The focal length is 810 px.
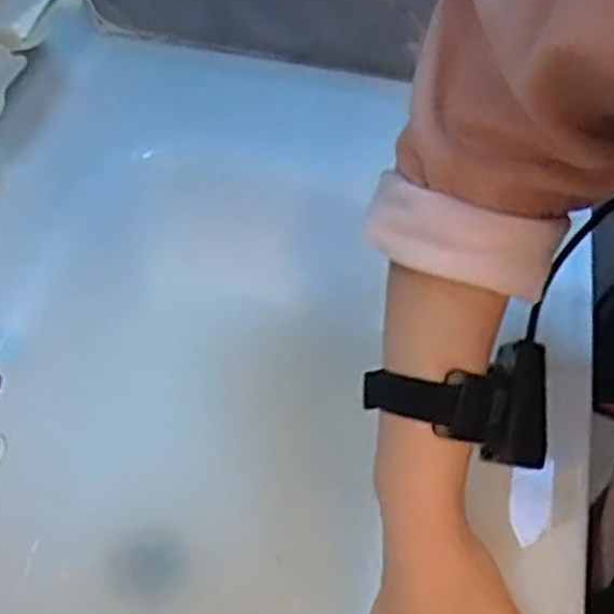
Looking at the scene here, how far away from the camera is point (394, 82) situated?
2.503 ft

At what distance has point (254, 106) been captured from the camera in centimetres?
74.2

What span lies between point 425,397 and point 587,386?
0.186 metres

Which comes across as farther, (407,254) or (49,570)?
(49,570)

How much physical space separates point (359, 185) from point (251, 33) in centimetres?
17.3

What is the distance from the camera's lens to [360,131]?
0.755 metres

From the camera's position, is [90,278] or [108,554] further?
[90,278]

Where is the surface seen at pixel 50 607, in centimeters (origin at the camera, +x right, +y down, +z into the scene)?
(-17.6, 20.6, 52.7)

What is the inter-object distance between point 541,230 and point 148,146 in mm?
398

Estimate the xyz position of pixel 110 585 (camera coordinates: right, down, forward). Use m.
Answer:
(-0.142, 0.202, 0.560)

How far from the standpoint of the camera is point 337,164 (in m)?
0.754

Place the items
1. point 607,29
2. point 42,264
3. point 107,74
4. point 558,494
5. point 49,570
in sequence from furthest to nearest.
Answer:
1. point 107,74
2. point 42,264
3. point 49,570
4. point 558,494
5. point 607,29

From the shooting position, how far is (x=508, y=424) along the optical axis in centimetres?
45.4

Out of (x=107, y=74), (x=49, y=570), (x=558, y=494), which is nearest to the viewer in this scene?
(x=558, y=494)

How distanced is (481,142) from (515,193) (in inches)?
1.13

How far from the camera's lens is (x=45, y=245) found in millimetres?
635

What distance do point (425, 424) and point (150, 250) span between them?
353 millimetres

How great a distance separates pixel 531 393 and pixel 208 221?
0.358 meters

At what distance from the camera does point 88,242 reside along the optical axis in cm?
66.0

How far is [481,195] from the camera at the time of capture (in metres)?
0.389

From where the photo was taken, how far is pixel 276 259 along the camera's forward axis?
29.75 inches

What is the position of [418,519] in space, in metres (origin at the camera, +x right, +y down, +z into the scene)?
(0.058, 0.112, 0.428)

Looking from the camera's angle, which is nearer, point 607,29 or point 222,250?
point 607,29
